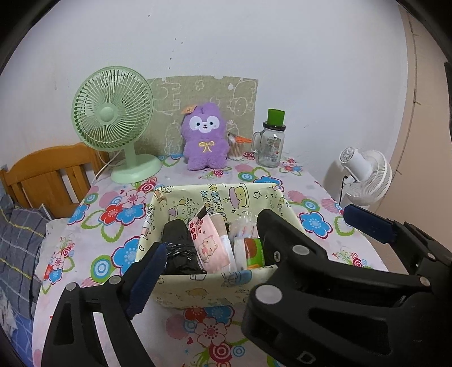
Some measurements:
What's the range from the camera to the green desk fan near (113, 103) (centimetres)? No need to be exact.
28 centimetres

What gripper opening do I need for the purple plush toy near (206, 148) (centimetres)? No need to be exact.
12 centimetres

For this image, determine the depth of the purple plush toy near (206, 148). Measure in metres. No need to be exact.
0.48 metres

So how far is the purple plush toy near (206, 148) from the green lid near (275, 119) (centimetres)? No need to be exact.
22 centimetres

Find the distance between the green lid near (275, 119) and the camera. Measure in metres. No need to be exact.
0.47 metres

